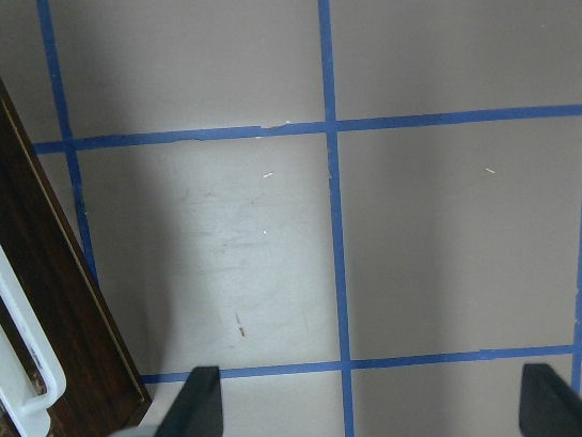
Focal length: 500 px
Prompt: With depth held fixed, what translation aligns the gripper with the handle? Measure in cm.
Response: Left 21.7 centimeters, down 9.3 centimeters

Prompt: Is the gripper going to be short of the handle even after moving 28 centimeters in the direction it points? Write 1 for yes and 0 for no.
Response: 0

